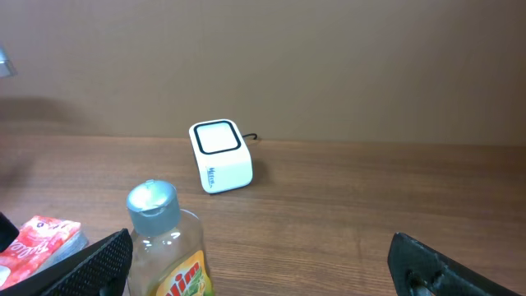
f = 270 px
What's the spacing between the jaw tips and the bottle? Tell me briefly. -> From the fingertips, the distance to the bottle comes to 5 inches.
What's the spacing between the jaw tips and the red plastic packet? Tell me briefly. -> From the fingertips, the distance to the red plastic packet comes to 8 inches.
